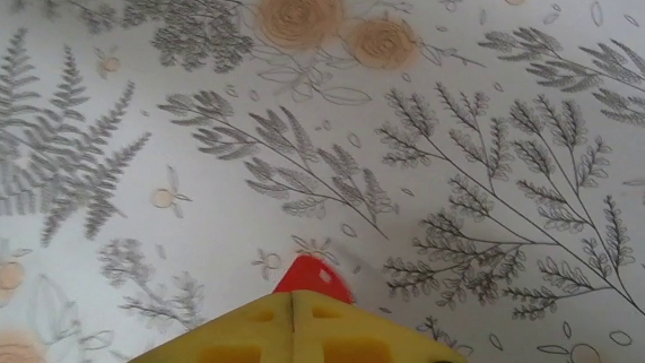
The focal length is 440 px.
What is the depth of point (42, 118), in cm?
20.0
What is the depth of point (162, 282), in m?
0.167
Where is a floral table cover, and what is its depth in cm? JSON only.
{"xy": [197, 80], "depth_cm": 19.9}
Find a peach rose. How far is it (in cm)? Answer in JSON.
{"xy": [302, 10], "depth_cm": 20.8}
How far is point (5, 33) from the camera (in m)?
0.222
